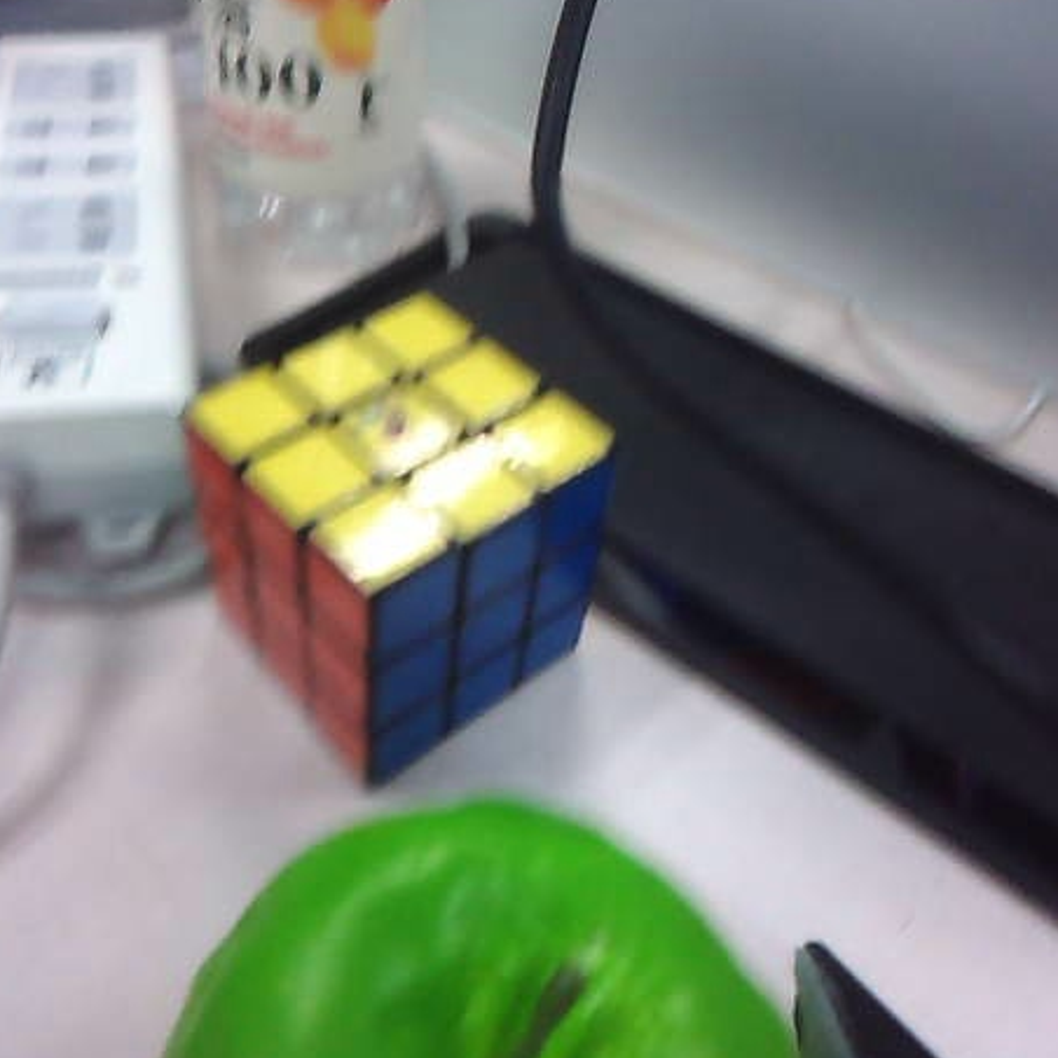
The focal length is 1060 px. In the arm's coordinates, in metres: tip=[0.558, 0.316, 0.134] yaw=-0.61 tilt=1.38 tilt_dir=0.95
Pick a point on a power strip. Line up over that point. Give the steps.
Power strip: pixel (52, 371)
Spot straight below the gripper: (379, 1054)
Gap right in the picture ≈ -0.078 m
Gap up in the picture ≈ 0.134 m
Picture right, in the arm's axes = (cos(yaw), sin(yaw)) = (cos(-0.61), sin(-0.61)) = (0.820, -0.573)
Picture up, in the arm's axes = (-sin(yaw), cos(yaw)) = (0.573, 0.820)
Move = gap right · picture right + gap up · picture up = -0.078 · (0.820, -0.573) + 0.134 · (0.573, 0.820) = (0.013, 0.155) m
Goal = tip + move = (0.558, 0.316) + (0.013, 0.155) = (0.571, 0.471) m
Length of the move = √(0.013² + 0.155²) = 0.156 m
Lined up before the move (within 0.02 m)? 0.156 ≥ 0.02, so no
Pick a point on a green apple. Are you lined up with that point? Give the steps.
Green apple: pixel (473, 953)
Spot straight below the gripper: (379, 1054)
Gap right in the picture ≈ 0.009 m
Gap up in the picture ≈ 0.011 m
Picture right, in the arm's axes = (cos(yaw), sin(yaw)) = (cos(-0.61), sin(-0.61)) = (0.820, -0.573)
Picture up, in the arm's axes = (-sin(yaw), cos(yaw)) = (0.573, 0.820)
Move = gap right · picture right + gap up · picture up = 0.009 · (0.820, -0.573) + 0.011 · (0.573, 0.820) = (0.014, 0.004) m
Goal = tip + move = (0.558, 0.316) + (0.014, 0.004) = (0.572, 0.320) m
Length of the move = √(0.014² + 0.004²) = 0.015 m
Lined up (within 0.02 m)? 0.015 < 0.02, so yes
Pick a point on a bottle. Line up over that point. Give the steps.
Bottle: pixel (312, 64)
Spot straight below the gripper: (379, 1054)
Gap right in the picture ≈ -0.039 m
Gap up in the picture ≈ 0.243 m
Picture right, in the arm's axes = (cos(yaw), sin(yaw)) = (cos(-0.61), sin(-0.61)) = (0.820, -0.573)
Picture up, in the arm's axes = (-sin(yaw), cos(yaw)) = (0.573, 0.820)
Move = gap right · picture right + gap up · picture up = -0.039 · (0.820, -0.573) + 0.243 · (0.573, 0.820) = (0.107, 0.222) m
Goal = tip + move = (0.558, 0.316) + (0.107, 0.222) = (0.665, 0.538) m
Length of the move = √(0.107² + 0.222²) = 0.246 m
Lined up before the move (within 0.02 m)? 0.246 ≥ 0.02, so no
